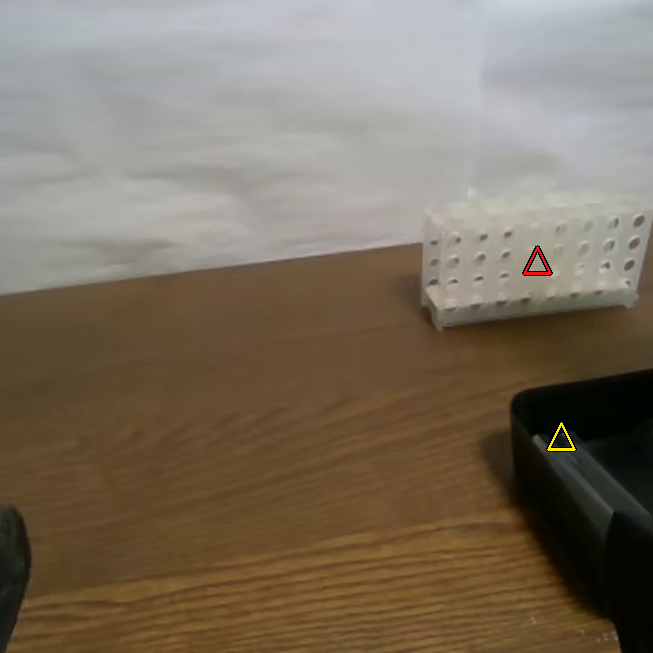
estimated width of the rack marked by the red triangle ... 9.7cm
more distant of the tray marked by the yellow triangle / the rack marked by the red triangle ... The rack
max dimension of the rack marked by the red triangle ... 19.3cm
